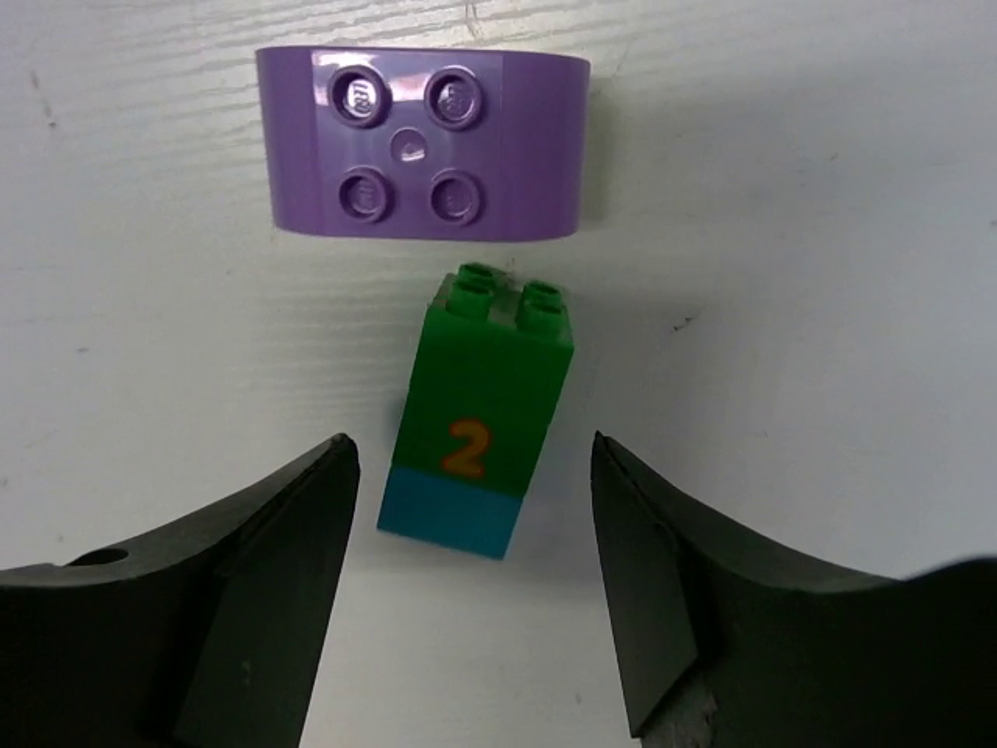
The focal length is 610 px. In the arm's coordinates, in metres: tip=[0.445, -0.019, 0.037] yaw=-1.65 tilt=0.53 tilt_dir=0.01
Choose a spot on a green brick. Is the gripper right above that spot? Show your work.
Green brick: at (475, 413)
Going straight down, the gripper lands at: (473, 451)
Error right in the picture ≈ 0.002 m
Error up in the picture ≈ 0.014 m
Picture right, in the arm's axes = (cos(yaw), sin(yaw)) = (cos(-1.65), sin(-1.65)) = (-0.079, -0.997)
Picture up, in the arm's axes = (-sin(yaw), cos(yaw)) = (0.997, -0.079)
Move = error right × picture right + error up × picture up = 0.002 × (-0.079, -0.997) + 0.014 × (0.997, -0.079) = (0.014, -0.003) m
Goal = tip + move = (0.445, -0.019) + (0.014, -0.003) = (0.459, -0.022) m
Length of the move = √(0.014² + (-0.003)²) = 0.014 m
Lined up (within 0.02 m)? 0.014 < 0.02, so yes
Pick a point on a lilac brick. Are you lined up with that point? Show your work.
Lilac brick: at (422, 144)
Going straight down, the gripper lands at: (473, 451)
Error right in the picture ≈ -0.007 m
Error up in the picture ≈ 0.070 m
Picture right, in the arm's axes = (cos(yaw), sin(yaw)) = (cos(-1.65), sin(-1.65)) = (-0.079, -0.997)
Picture up, in the arm's axes = (-sin(yaw), cos(yaw)) = (0.997, -0.079)
Move = error right × picture right + error up × picture up = -0.007 × (-0.079, -0.997) + 0.070 × (0.997, -0.079) = (0.070, 0.001) m
Goal = tip + move = (0.445, -0.019) + (0.070, 0.001) = (0.515, -0.018) m
Length of the move = √(0.070² + 0.001²) = 0.070 m
Lined up (within 0.02 m)? 0.070 ≥ 0.02, so no
